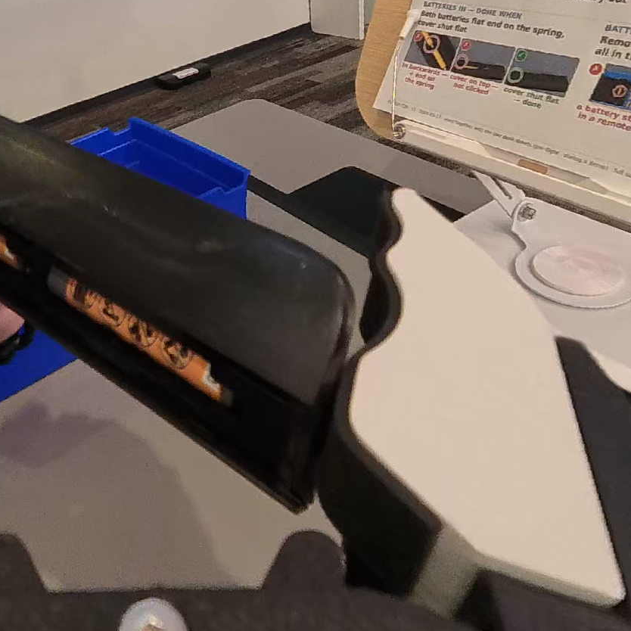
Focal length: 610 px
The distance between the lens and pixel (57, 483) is 16.3 in.
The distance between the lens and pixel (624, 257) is 22.7 in.
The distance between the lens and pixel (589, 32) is 15.7 in.
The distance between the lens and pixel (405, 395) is 3.3 in.
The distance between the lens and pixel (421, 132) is 18.5 in.
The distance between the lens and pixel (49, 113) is 108.8 in.
